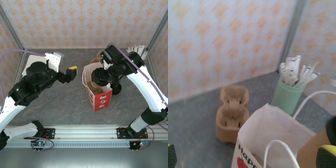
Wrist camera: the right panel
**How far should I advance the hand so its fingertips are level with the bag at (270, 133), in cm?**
24.2 centimeters

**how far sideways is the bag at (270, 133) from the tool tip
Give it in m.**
Right: 0.060 meters

